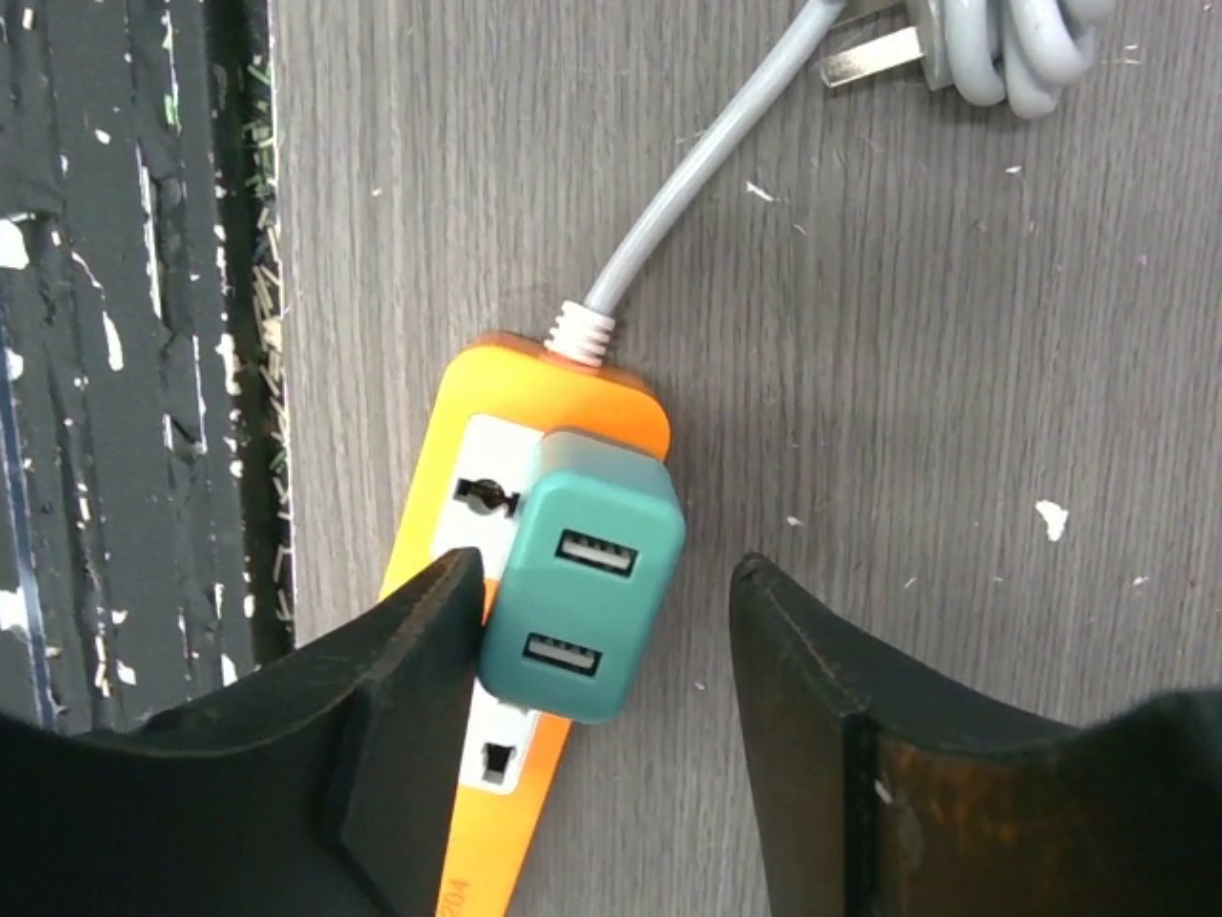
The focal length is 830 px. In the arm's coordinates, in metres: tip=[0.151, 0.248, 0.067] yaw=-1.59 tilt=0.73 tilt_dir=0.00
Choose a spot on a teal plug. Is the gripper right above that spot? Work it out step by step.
Teal plug: pixel (596, 549)
Going straight down, the gripper lands at: (601, 568)
Gap right in the picture ≈ 0.000 m
Gap up in the picture ≈ 0.008 m
Picture right, in the arm's axes = (cos(yaw), sin(yaw)) = (cos(-1.59), sin(-1.59)) = (-0.019, -1.000)
Picture up, in the arm's axes = (-sin(yaw), cos(yaw)) = (1.000, -0.019)
Move = gap right × picture right + gap up × picture up = 0.000 × (-0.019, -1.000) + 0.008 × (1.000, -0.019) = (0.008, 0.000) m
Target = tip + move = (0.151, 0.248) + (0.008, 0.000) = (0.159, 0.248) m
Length of the move = √(0.008² + 0.000²) = 0.008 m
Lined up (within 0.02 m)? 0.008 < 0.02, so yes
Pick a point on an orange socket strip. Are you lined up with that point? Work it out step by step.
Orange socket strip: pixel (512, 383)
Going straight down, the gripper lands at: (601, 568)
Gap right in the picture ≈ -0.019 m
Gap up in the picture ≈ 0.033 m
Picture right, in the arm's axes = (cos(yaw), sin(yaw)) = (cos(-1.59), sin(-1.59)) = (-0.019, -1.000)
Picture up, in the arm's axes = (-sin(yaw), cos(yaw)) = (1.000, -0.019)
Move = gap right × picture right + gap up × picture up = -0.019 × (-0.019, -1.000) + 0.033 × (1.000, -0.019) = (0.033, 0.018) m
Target = tip + move = (0.151, 0.248) + (0.033, 0.018) = (0.184, 0.266) m
Length of the move = √(0.033² + 0.018²) = 0.038 m
Lined up (within 0.02 m)? 0.038 ≥ 0.02, so no
